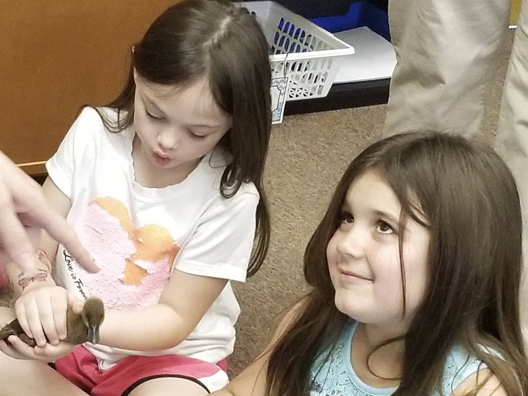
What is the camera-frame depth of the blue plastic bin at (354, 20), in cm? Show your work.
Edge pixels: (311, 19), (389, 30)
Physical size parallel to the image plane: about 23.7 cm
Size in the image = sqrt((389 - 311)^2 + (30 - 19)^2) = 79 px
Focal length: about 750 px
Depth = focal length * physical size / size in the image = 750 * 23.7 / 79 = 225.0 cm
